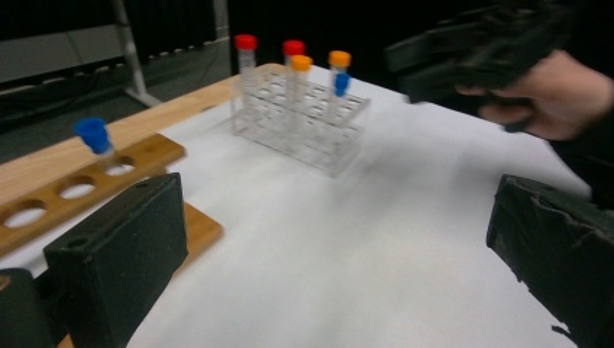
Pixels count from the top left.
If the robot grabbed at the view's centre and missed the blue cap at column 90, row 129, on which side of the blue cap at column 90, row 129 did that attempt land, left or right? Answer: Right.
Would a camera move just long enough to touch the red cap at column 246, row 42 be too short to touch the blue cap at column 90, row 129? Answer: No.
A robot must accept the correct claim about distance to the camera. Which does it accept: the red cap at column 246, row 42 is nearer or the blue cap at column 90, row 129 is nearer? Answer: The blue cap is nearer.
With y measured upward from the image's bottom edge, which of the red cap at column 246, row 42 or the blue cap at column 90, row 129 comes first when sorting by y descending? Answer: The red cap.
